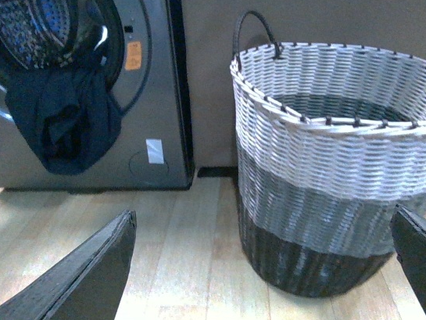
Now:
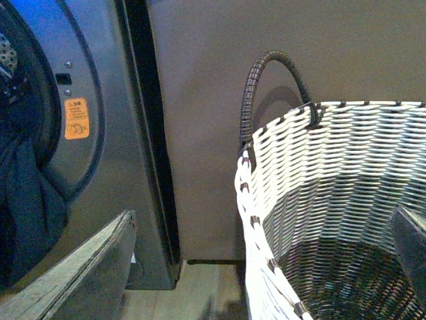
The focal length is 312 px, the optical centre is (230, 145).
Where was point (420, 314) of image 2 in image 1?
on the gripper
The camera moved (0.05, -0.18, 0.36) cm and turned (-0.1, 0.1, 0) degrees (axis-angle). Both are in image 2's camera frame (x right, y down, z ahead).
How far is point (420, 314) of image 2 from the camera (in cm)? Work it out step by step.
In image 1: it moves with the camera, so can't triangulate
Estimated depth ≈ 8.3 cm
